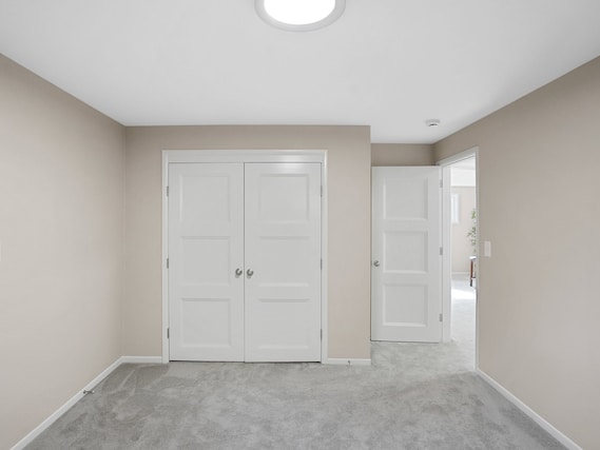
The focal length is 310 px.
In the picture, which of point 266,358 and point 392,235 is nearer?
point 266,358

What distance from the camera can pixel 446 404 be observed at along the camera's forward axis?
2439 millimetres

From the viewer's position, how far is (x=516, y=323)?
246 cm

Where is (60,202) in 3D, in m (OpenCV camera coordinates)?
(-1.75, -0.16, 2.18)

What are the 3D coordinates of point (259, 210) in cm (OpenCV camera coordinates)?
(-40, -14, 304)

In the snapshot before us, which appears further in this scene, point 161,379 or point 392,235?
point 392,235

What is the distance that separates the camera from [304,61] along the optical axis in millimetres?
1823

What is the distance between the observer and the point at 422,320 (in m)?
3.65

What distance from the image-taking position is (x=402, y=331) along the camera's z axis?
144 inches

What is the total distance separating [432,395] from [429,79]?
2403 millimetres

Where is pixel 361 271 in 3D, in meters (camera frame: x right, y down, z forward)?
(0.59, 0.45, 3.04)

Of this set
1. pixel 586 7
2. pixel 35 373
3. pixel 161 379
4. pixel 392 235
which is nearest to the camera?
pixel 586 7

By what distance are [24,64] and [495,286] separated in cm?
376

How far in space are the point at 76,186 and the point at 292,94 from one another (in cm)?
182

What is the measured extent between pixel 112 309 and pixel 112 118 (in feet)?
5.82

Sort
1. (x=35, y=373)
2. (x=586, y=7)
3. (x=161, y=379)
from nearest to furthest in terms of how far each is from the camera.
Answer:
(x=586, y=7)
(x=35, y=373)
(x=161, y=379)

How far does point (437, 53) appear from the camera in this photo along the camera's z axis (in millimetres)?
1761

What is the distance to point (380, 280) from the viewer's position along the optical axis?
3643mm

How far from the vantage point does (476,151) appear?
2988 millimetres

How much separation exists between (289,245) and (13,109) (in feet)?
7.34

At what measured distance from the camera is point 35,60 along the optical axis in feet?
5.75

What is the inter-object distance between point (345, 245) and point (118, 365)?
8.18ft

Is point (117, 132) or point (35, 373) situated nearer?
point (35, 373)
